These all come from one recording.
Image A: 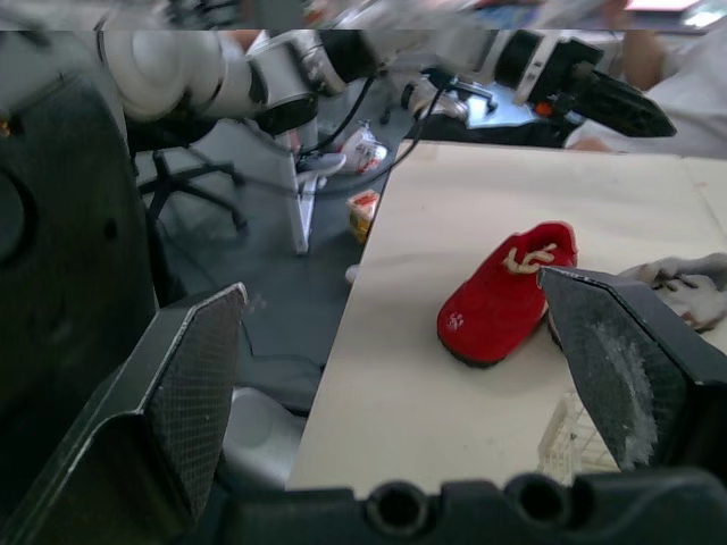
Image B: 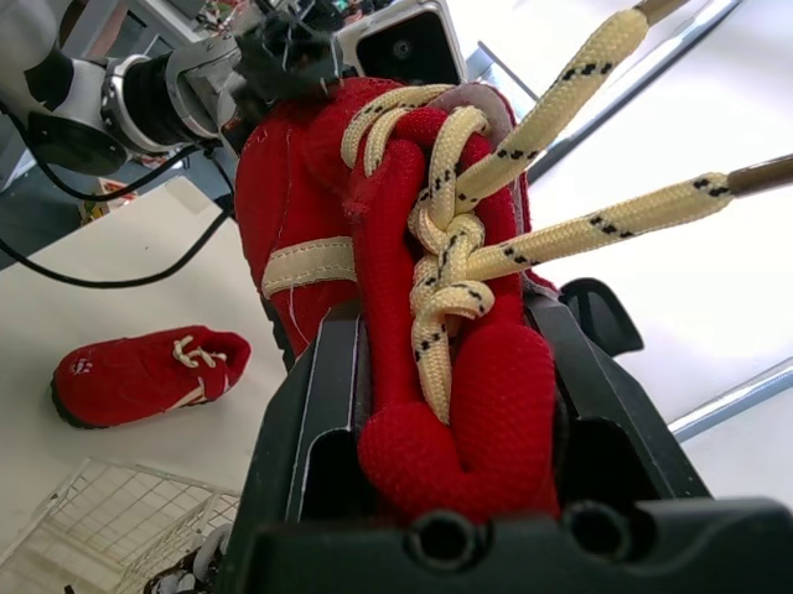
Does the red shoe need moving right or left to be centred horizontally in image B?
right
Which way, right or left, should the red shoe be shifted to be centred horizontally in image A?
left
